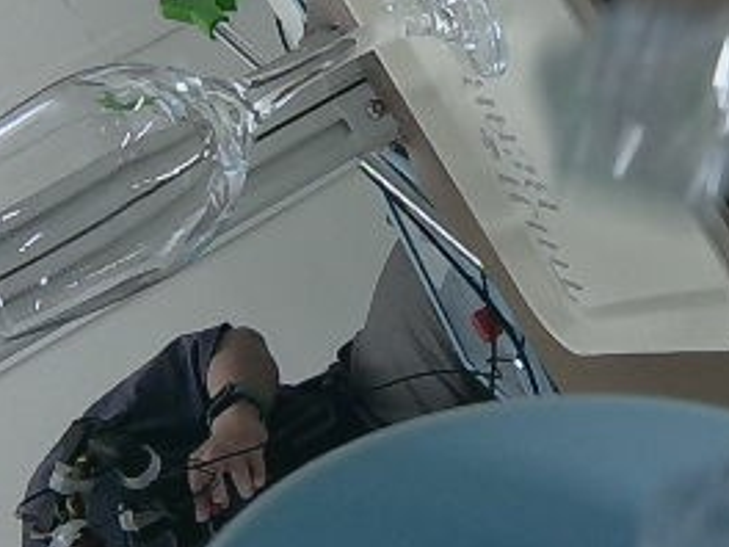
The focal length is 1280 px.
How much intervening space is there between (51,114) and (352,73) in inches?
9.82

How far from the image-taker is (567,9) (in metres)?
0.353

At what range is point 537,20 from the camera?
408 mm

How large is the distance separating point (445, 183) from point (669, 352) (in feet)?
0.726

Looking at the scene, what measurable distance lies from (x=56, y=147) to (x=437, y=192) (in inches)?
10.73

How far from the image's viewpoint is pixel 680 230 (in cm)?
39.4

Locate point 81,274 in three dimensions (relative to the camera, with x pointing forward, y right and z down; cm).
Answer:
(43.5, -9.2, 0.0)

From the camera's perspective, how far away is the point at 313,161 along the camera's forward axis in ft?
2.133

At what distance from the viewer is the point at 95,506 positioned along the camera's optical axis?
4.312 ft

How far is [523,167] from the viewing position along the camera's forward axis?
508 mm

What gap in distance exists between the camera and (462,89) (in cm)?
53.0

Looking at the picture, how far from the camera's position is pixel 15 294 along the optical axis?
43.1cm

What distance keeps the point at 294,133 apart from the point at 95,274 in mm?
228

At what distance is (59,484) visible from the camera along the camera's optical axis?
1.307m

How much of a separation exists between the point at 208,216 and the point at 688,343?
16.8cm

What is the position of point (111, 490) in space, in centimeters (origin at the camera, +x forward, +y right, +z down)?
(132.4, -24.6, 21.1)

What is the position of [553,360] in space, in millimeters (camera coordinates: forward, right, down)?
(649, 95, 44)
